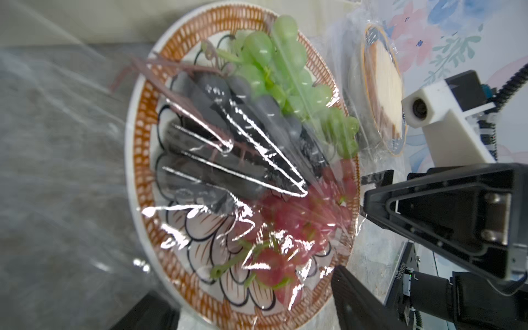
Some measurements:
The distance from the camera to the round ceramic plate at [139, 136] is 2.9 in.
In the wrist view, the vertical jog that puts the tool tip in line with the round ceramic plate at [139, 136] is 2.6 in up.
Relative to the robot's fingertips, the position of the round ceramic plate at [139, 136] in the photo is higher.
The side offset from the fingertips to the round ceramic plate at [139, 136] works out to 1.9 in to the left.
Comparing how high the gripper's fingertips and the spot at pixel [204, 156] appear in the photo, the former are lower.
